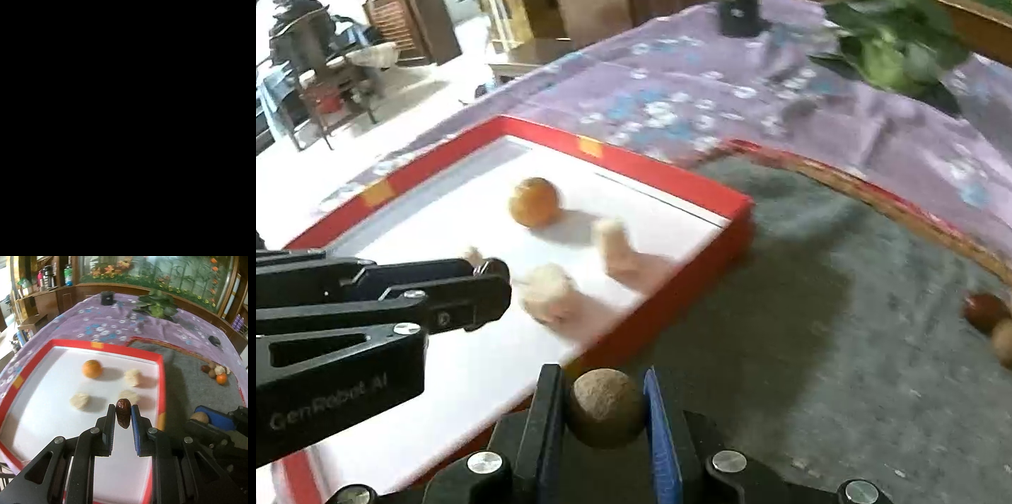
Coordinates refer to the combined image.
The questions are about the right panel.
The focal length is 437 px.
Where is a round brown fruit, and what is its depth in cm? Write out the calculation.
Position in the image: (603, 407)
Endpoints: (605, 368), (605, 449)
Apparent span = 449 − 368 = 81 px
Real span ≈ 2.1 cm
Distance from the camera = focal length × real span ÷ apparent span = 437 × 2.1 ÷ 81 = 11.3 cm
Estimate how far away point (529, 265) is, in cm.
25.0
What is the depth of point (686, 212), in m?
0.261
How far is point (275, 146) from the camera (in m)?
3.179
